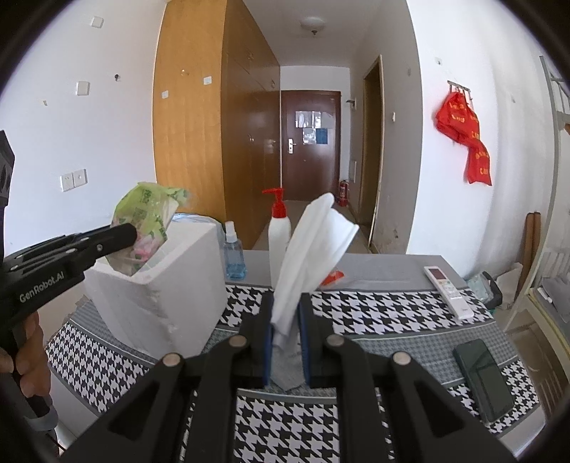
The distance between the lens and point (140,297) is 0.2 meters.
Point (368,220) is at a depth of 2.8 meters.
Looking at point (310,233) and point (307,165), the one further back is point (307,165).
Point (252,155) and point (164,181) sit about 0.9 meters from each other.
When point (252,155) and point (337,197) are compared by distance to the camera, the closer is point (252,155).
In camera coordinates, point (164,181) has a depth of 1.4 meters.
